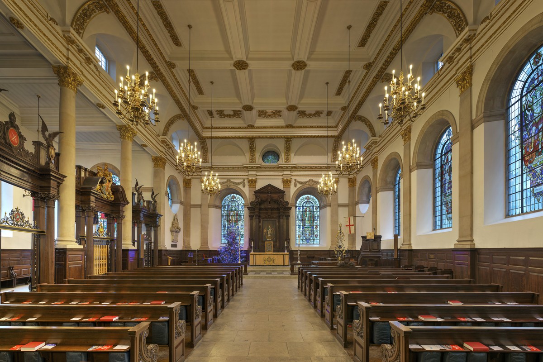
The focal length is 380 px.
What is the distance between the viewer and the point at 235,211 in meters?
25.5

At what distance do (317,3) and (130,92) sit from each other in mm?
6560

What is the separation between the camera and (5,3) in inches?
281

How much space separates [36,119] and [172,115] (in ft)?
18.7

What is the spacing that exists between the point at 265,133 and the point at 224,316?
1641cm

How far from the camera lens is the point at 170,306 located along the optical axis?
15.5 ft

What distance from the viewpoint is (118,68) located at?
13320mm

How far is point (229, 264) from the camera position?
14.2 metres

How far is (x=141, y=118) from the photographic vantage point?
7.84m

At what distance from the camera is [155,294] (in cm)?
575

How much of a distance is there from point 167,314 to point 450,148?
1077 centimetres

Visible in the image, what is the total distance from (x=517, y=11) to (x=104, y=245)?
12588 millimetres

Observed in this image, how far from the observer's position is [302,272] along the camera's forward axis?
39.6ft

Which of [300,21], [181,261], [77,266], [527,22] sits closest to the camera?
[527,22]

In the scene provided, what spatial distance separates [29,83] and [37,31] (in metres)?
3.99

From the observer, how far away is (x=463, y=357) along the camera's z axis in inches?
136

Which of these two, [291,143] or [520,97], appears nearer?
[520,97]

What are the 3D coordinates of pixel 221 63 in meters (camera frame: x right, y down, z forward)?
(-1.92, -4.55, 14.56)

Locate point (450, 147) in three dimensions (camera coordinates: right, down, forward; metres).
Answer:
(5.93, -1.10, 12.45)

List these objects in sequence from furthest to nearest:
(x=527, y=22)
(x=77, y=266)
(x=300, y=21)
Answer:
(x=300, y=21) → (x=77, y=266) → (x=527, y=22)

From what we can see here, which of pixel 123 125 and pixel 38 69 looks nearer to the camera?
pixel 38 69

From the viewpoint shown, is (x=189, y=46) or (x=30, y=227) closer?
(x=30, y=227)

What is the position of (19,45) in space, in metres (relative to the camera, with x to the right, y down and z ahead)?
(-6.45, -3.46, 9.62)
